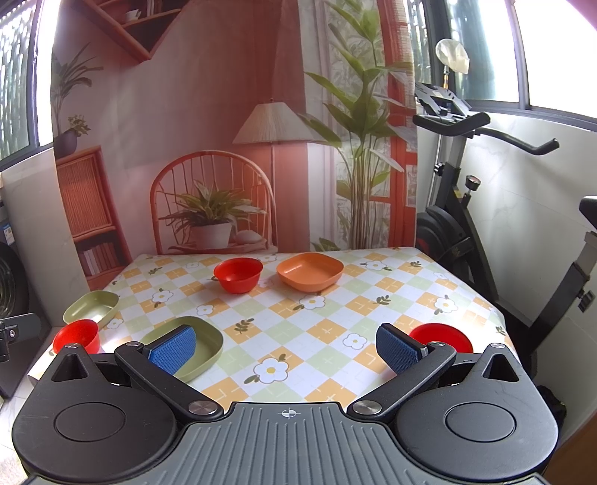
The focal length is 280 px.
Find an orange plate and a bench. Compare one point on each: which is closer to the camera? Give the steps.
Orange plate: pixel (309, 270), depth ≈ 72.6 cm
Bench: pixel (336, 310), depth ≈ 57.3 cm
Depths: 57.3 < 72.6
Closer: bench
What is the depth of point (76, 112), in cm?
62.5
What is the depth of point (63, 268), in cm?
115.1
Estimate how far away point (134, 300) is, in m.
0.63
